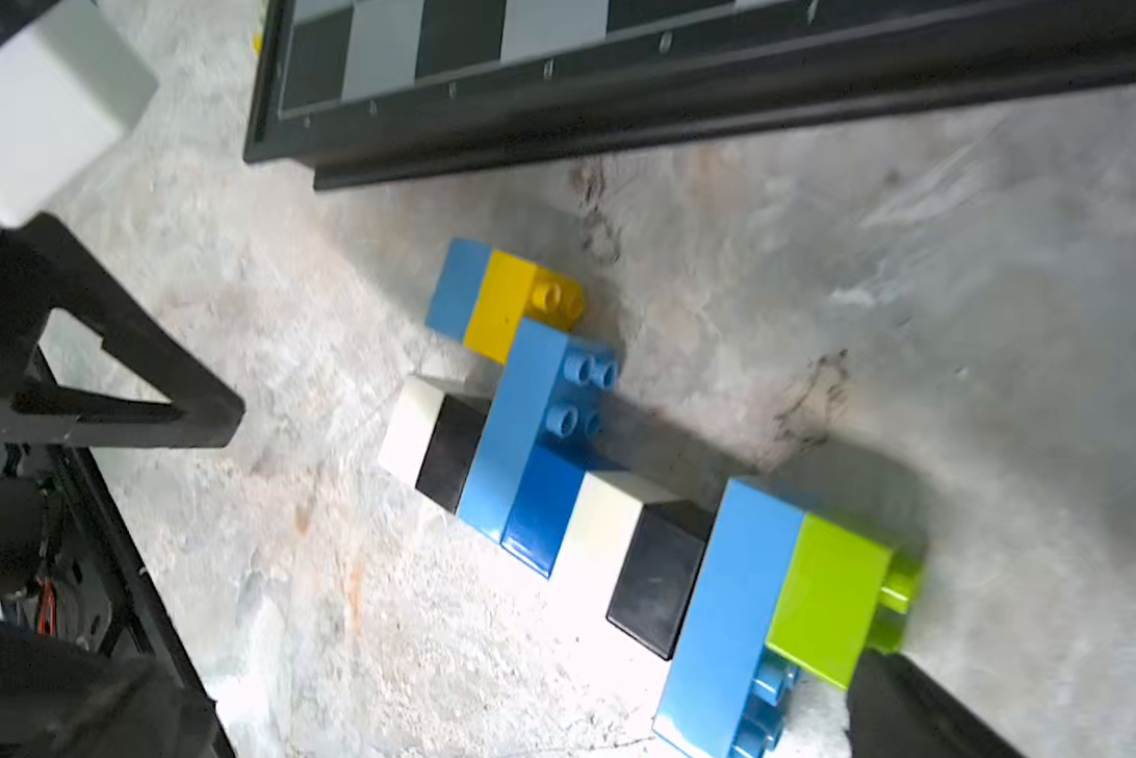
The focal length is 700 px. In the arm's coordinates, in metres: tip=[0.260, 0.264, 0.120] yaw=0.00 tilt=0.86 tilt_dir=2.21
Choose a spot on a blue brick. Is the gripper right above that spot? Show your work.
Blue brick: pixel (727, 687)
Spot straight below the gripper: (724, 581)
Gap right in the image ~ -0.001 m
Gap up in the image ~ -0.022 m
Image right, in the arm's axes = (cos(yaw), sin(yaw)) = (cos(0.00), sin(0.00)) = (1.000, 0.000)
Image up, in the arm's axes = (-sin(yaw), cos(yaw)) = (0.000, 1.000)
Move = gap right * image right + gap up * image up = -0.001 * (1.000, 0.000) + (-0.022) * (0.000, 1.000) = (-0.001, -0.022) m
Goal = tip + move = (0.260, 0.264) + (-0.001, -0.022) = (0.259, 0.242) m
Distance to move = sqrt((-0.001)**2 + (-0.022)**2) = 0.022 m
Lined up (within 0.02 m)? 0.022 >= 0.02, so no
